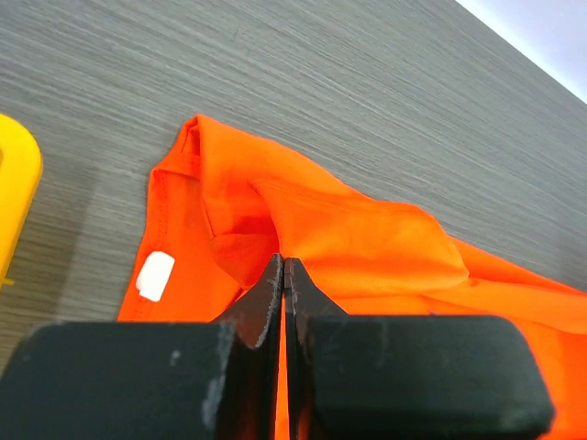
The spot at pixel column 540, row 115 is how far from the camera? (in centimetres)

48.7 cm

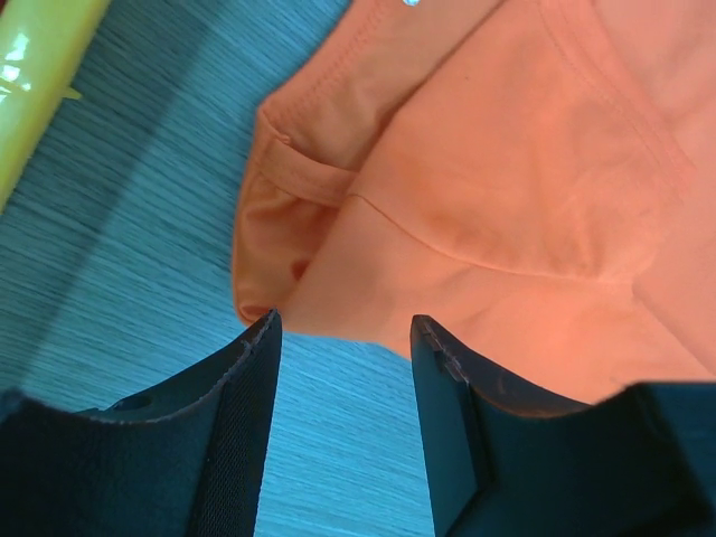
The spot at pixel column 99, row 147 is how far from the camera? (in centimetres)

14.7 cm

